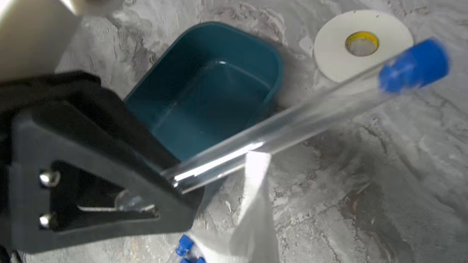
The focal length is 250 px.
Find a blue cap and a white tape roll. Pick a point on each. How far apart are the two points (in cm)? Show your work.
Blue cap: at (420, 65), depth ≈ 8.9 cm
White tape roll: at (370, 28), depth ≈ 35.0 cm
Difference in the image plane ≈ 17.4 cm
Depth difference = 35.0 - 8.9 = 26.1 cm
Total distance = √(difference in the image plane² + depth difference²) = √(17.4² + 26.1²) = 31.4 cm
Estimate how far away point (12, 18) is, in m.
0.095
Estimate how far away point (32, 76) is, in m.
0.120
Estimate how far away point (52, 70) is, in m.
0.131
